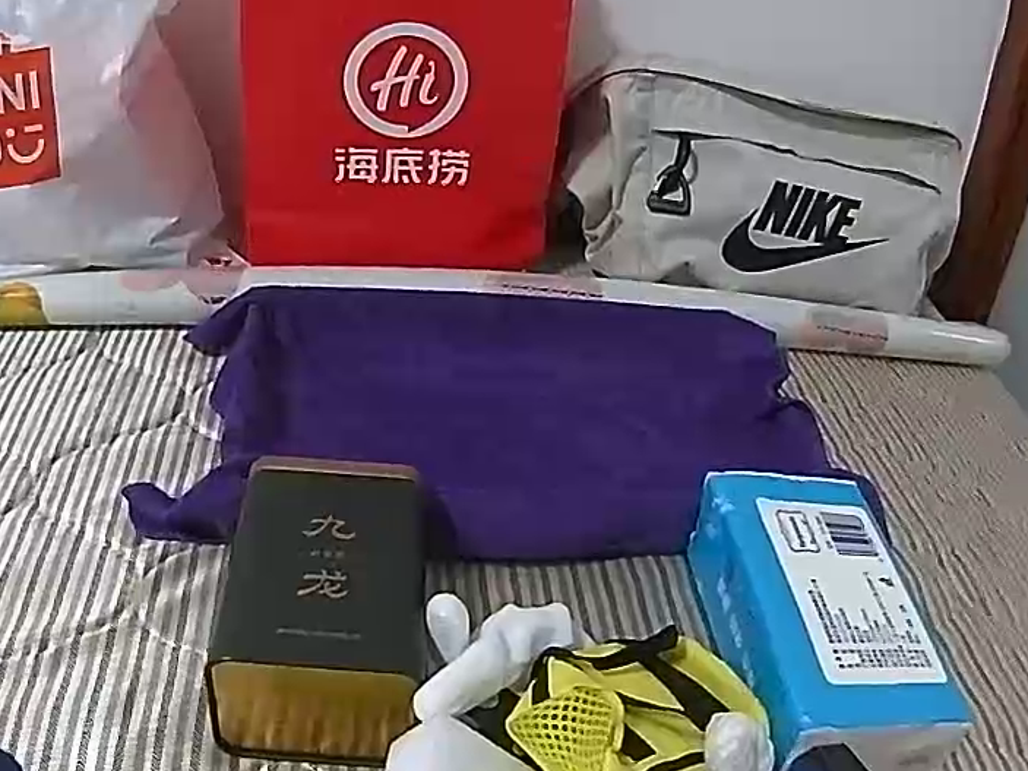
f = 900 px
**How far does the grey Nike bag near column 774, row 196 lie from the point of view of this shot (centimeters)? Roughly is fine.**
61 centimeters.

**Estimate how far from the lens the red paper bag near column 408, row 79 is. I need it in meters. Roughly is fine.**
Close to 0.57 meters.

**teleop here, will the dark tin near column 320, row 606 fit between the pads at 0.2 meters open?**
yes

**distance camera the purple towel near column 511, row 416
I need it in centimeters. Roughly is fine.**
Maybe 54 centimeters.

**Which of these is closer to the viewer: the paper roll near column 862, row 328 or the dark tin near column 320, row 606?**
The dark tin is in front.

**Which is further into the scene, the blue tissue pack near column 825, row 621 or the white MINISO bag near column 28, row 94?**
The white MINISO bag.

